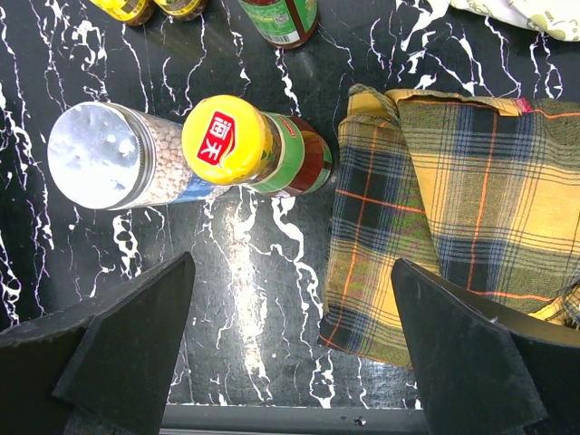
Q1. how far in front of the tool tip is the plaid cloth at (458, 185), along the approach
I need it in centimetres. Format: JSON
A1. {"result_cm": 9.6}

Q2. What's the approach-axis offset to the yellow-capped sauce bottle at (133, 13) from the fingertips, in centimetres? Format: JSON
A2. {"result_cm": 25.5}

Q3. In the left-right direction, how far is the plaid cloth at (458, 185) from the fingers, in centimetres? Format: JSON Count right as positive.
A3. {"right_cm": 11.7}

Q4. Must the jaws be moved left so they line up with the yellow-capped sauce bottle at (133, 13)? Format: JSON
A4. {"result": true}

